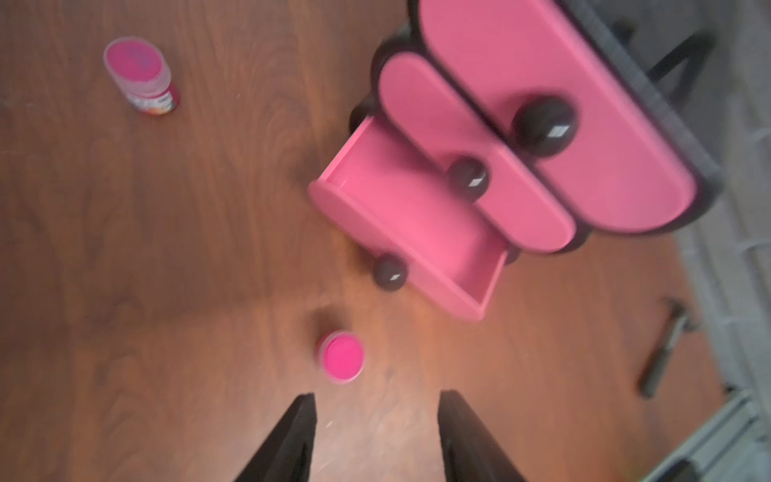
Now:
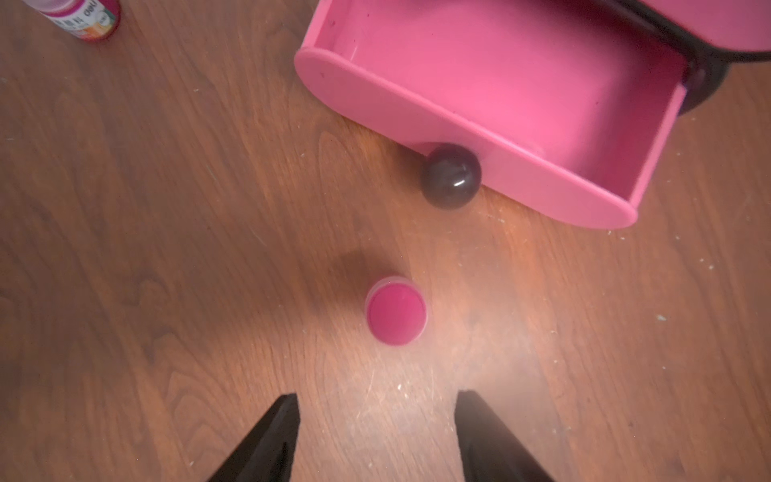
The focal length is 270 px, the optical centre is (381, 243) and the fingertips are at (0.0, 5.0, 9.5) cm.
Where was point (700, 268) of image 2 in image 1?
[520, 356]
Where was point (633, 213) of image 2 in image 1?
[479, 313]
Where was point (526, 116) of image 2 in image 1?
[434, 246]
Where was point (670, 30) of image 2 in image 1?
[497, 228]
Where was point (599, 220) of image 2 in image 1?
[466, 315]
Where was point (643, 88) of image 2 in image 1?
[489, 247]
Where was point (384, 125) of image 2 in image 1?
[356, 233]
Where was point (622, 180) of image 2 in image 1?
[478, 294]
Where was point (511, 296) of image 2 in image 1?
[416, 359]
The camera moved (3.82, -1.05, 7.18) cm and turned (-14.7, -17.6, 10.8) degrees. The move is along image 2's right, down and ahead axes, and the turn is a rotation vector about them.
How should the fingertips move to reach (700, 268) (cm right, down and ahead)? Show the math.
In image 1: (520, 356)
Lens distortion: small
Corrected for the turn = (520, 356) rotated by (14.7, 17.6, -10.8) degrees = (651, 258)
Disparity in x = 651 − 700 = -49 px
Pixels from centre = 651 − 381 = 270 px
Depth = (focal length × move right − pixels from centre × move ahead) / disparity = (270 × 3.82 − 270 × 7.18) / (-49) = (1031.4 − 1938.6) / (-49) = -907.2 / (-49) = 18.5 cm
Right of the camera ≈ 22.0 cm
Down from the camera ≈ 1.6 cm
From the fingertips = (right, down, depth) − fingertips = (22.0, 1.6, 18.5) − (0.0, 5.0, 9.5) = (22.0, -3.4, 9.0) cm
Between the fingers? no
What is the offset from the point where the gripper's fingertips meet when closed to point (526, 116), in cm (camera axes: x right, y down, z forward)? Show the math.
In image 1: (434, 246)
Lens distortion: small, but non-square pixels can throw off triangulation
Depth by eye ≈ 17.0 cm
Right of the camera ≈ 9.2 cm
Down from the camera ≈ -7.5 cm
From the fingertips = (right, down, depth) − fingertips = (9.2, -7.5, 17.0) − (0.0, 5.0, 9.5) = (9.2, -12.5, 7.5) cm
Between the fingers? no
